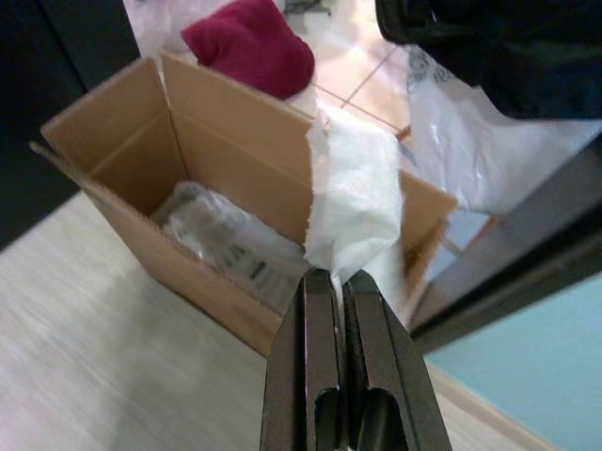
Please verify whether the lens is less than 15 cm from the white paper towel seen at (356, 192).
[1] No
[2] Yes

[2]

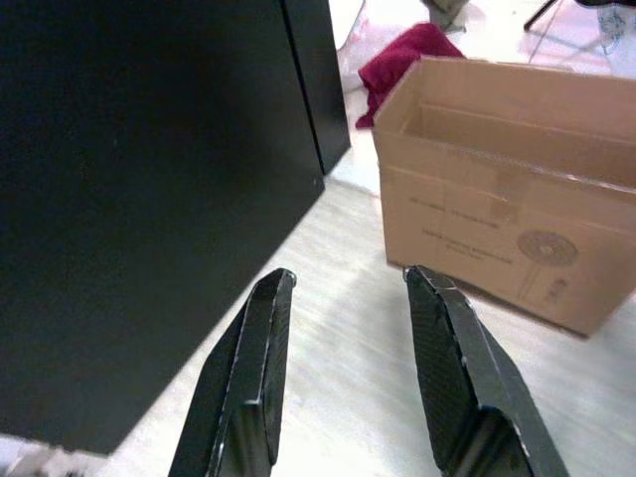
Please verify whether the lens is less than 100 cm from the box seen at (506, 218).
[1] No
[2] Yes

[2]

